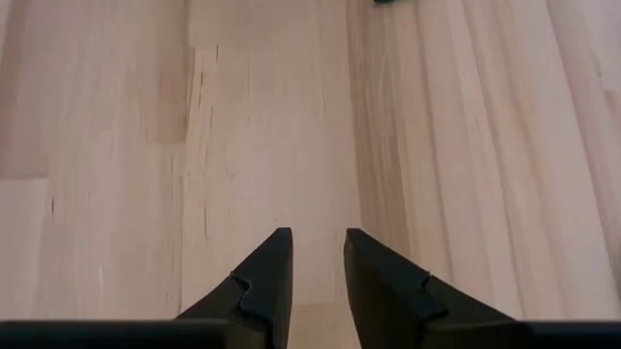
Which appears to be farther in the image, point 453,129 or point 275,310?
point 453,129

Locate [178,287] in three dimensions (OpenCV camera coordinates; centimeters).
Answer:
(-8.0, 6.8, 21.7)

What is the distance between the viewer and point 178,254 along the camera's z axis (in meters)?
0.222

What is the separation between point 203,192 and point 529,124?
21.4 centimetres

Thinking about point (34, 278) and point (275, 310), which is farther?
point (34, 278)

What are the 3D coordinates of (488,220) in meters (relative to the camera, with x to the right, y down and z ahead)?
(0.107, 0.028, 0.231)

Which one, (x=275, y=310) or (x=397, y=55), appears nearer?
(x=275, y=310)

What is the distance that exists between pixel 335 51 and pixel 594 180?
0.599 feet

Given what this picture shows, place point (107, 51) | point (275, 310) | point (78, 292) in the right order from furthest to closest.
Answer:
point (107, 51), point (78, 292), point (275, 310)

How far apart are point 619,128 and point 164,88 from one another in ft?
0.979

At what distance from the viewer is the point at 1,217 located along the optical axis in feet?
0.738

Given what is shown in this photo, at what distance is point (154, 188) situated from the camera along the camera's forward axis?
0.232 meters

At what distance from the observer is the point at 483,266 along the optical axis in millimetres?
225

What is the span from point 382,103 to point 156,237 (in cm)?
16.9

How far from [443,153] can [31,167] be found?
27.1cm

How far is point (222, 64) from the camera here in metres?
0.255

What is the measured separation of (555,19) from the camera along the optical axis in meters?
0.268

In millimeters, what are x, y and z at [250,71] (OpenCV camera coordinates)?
(-42, -71, 254)

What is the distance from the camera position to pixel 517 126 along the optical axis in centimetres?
24.7

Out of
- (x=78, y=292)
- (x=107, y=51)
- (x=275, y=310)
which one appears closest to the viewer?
(x=275, y=310)

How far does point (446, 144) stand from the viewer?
24.3 cm

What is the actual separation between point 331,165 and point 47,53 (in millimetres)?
220

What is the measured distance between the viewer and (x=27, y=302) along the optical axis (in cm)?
21.2
